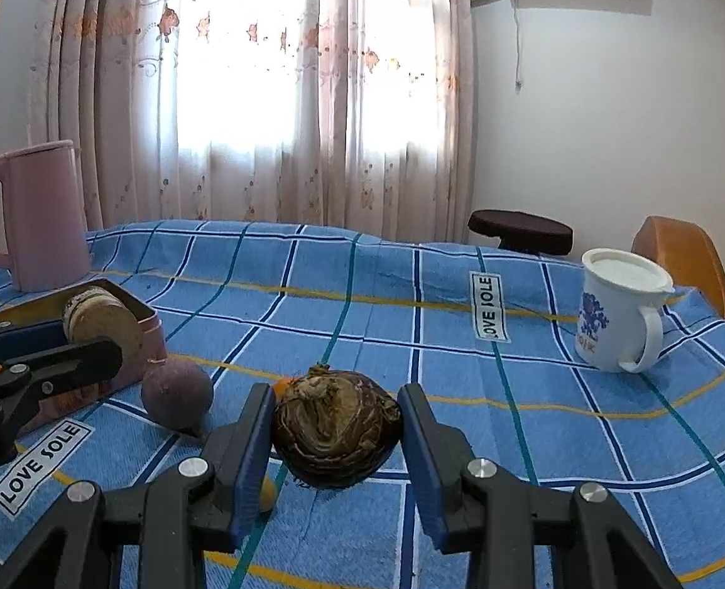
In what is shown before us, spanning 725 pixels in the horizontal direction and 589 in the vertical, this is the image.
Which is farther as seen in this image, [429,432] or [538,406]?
[538,406]

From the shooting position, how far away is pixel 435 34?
1.860m

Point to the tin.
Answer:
(144,349)

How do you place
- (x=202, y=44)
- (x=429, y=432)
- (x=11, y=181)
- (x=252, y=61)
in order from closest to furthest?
(x=429, y=432)
(x=11, y=181)
(x=202, y=44)
(x=252, y=61)

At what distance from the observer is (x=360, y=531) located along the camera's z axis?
0.168 meters

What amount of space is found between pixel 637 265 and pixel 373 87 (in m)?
1.641

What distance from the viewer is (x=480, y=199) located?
250.2 cm

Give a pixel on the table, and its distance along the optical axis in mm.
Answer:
(518, 459), 212 mm

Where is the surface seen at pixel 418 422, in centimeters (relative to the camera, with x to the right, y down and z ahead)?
(1.5, 3.4, 9.9)

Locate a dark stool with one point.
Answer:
(521,230)

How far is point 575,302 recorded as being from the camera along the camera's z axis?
394 millimetres

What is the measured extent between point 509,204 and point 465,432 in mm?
2434

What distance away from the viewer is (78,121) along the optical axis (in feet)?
2.607

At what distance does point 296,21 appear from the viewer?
1229mm

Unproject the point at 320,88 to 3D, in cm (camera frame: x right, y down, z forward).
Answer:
(-15.2, -81.0, 135.5)

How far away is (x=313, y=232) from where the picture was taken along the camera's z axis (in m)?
0.483

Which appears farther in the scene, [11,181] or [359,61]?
[359,61]

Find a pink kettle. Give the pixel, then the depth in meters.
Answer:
(34, 217), 0.386 meters

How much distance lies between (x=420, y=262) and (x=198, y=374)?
11.17 inches

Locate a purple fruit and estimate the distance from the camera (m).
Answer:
(177, 394), 0.207 m

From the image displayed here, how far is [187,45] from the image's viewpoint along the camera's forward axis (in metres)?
0.962

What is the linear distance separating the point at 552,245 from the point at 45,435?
2.094m
